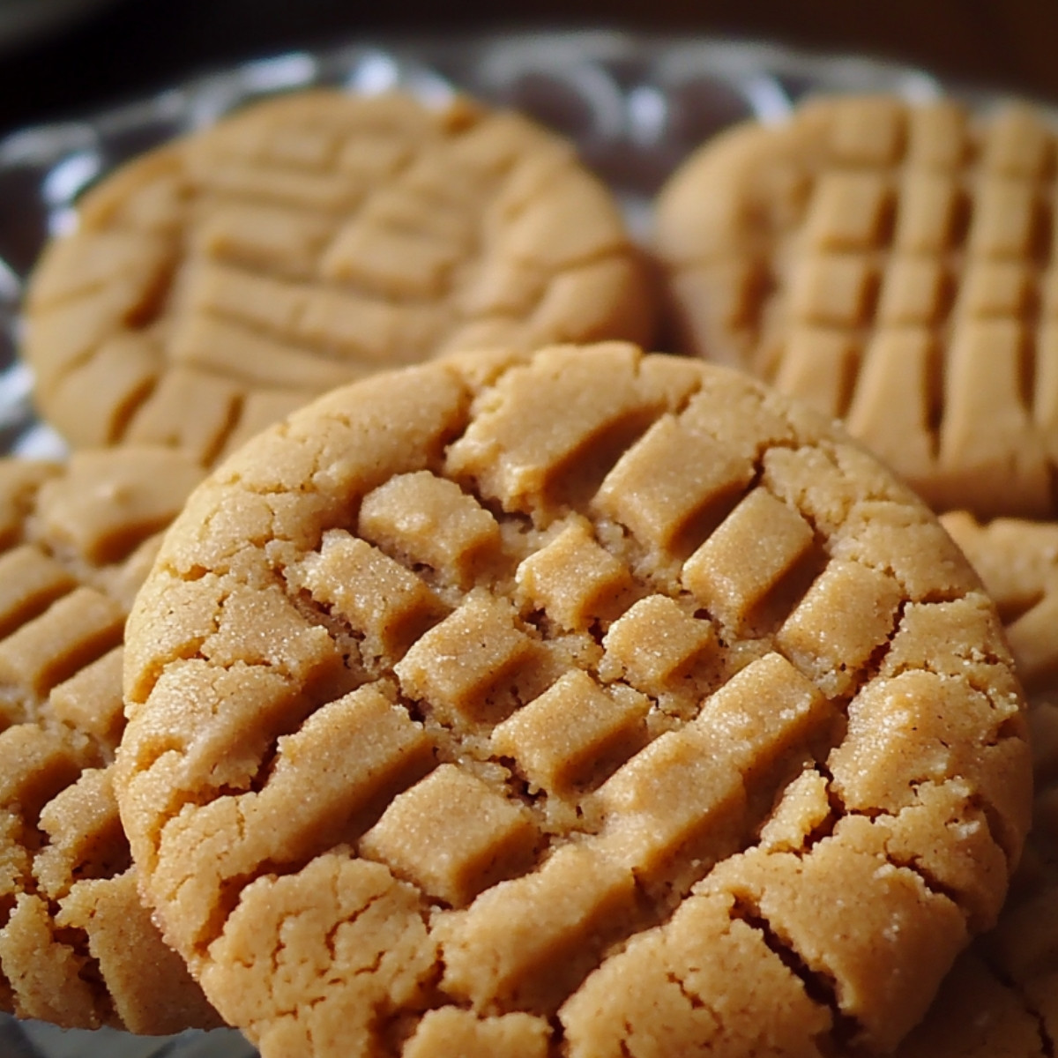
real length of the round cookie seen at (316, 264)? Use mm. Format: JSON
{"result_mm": 68}

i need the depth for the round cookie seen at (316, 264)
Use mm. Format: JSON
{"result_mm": 208}

